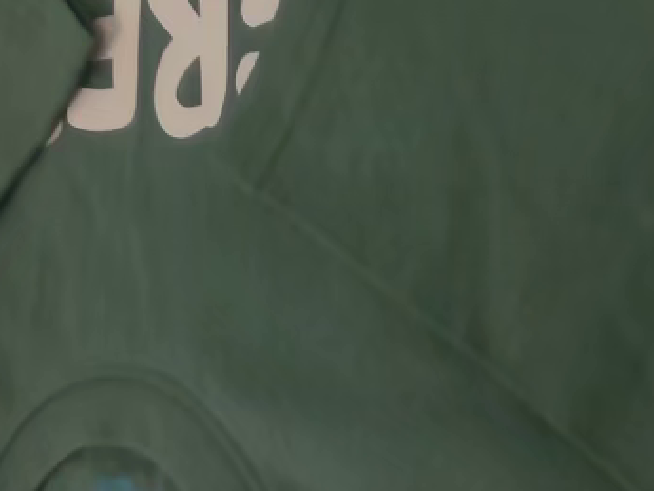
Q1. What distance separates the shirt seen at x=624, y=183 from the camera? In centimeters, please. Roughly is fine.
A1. 22

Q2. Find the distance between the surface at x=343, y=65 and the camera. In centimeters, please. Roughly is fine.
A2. 28

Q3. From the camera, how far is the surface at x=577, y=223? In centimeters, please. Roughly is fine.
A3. 23

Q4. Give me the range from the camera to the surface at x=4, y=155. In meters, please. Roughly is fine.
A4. 0.39

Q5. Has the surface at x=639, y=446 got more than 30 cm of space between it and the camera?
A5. No.

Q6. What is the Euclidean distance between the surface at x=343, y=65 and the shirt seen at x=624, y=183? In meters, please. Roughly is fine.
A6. 0.09

